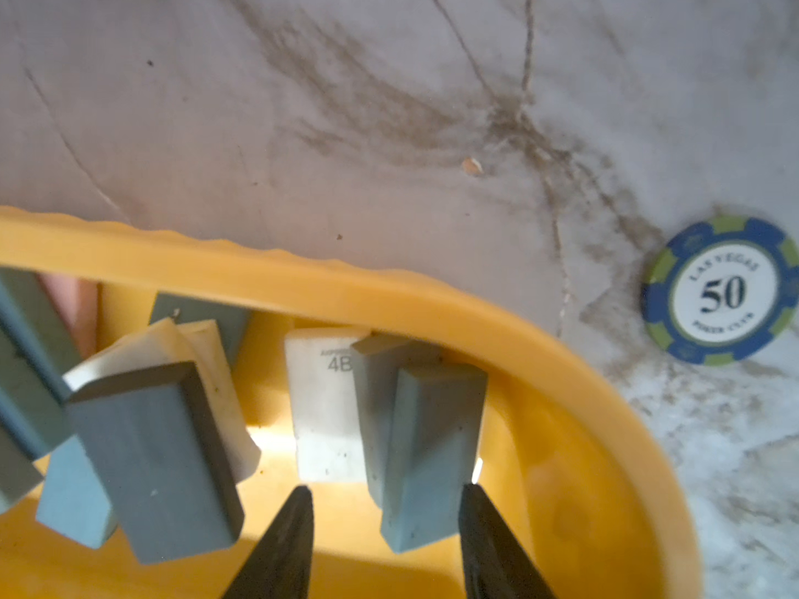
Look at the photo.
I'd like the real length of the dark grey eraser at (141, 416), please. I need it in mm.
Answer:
It comes to about 45 mm.
